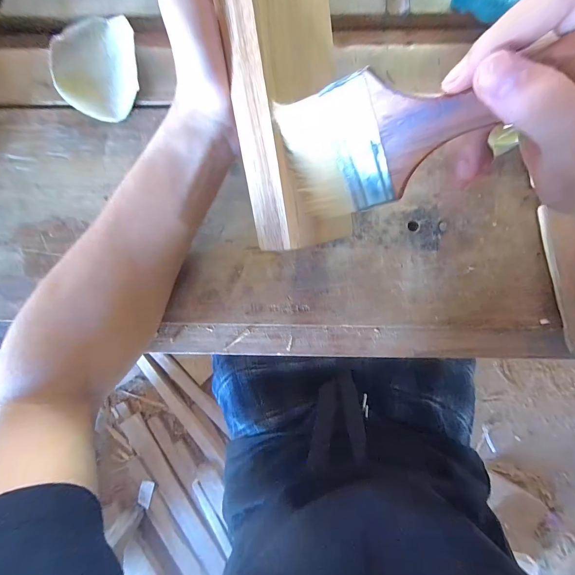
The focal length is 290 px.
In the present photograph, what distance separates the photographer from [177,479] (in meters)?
1.158

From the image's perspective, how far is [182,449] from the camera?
3.811ft

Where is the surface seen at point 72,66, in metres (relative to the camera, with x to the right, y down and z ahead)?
(-0.196, -0.201, 0.261)

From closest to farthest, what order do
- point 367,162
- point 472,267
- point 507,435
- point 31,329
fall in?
point 367,162 → point 31,329 → point 472,267 → point 507,435

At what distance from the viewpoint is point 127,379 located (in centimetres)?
117.8

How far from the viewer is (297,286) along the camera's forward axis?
26.5 cm

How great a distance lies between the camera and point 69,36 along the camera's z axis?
25.9cm

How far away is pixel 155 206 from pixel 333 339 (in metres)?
0.192

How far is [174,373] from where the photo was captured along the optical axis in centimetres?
115.7

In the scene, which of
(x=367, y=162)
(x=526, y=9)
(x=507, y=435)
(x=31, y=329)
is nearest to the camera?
(x=526, y=9)

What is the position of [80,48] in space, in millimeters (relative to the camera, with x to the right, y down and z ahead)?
(-190, -219, 262)

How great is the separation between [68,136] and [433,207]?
355 millimetres

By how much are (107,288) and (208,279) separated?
0.082 m

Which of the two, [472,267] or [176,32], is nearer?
[176,32]

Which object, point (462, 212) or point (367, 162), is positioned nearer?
point (367, 162)

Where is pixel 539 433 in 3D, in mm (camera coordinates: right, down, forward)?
(977, 565, 1118)

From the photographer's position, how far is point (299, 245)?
19.8cm

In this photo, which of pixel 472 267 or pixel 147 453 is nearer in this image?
pixel 472 267

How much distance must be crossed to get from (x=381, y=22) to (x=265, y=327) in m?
0.319

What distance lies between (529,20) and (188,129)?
18.3 centimetres

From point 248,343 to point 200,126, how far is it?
0.618 feet

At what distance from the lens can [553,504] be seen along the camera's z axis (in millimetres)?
1115

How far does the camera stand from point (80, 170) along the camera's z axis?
0.275 m
